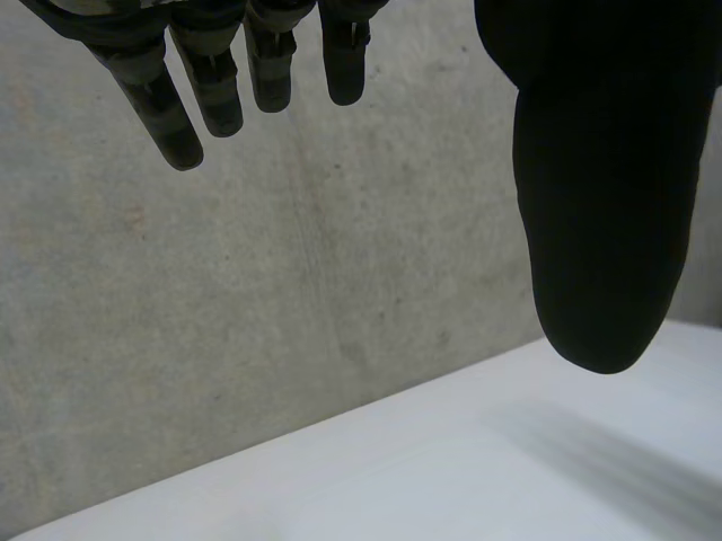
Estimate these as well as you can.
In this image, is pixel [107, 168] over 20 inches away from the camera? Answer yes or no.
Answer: Yes.
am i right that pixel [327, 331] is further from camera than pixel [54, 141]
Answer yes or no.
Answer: Yes.
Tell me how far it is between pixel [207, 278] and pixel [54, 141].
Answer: About 11.0 inches.
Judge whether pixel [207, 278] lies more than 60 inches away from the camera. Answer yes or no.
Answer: No.
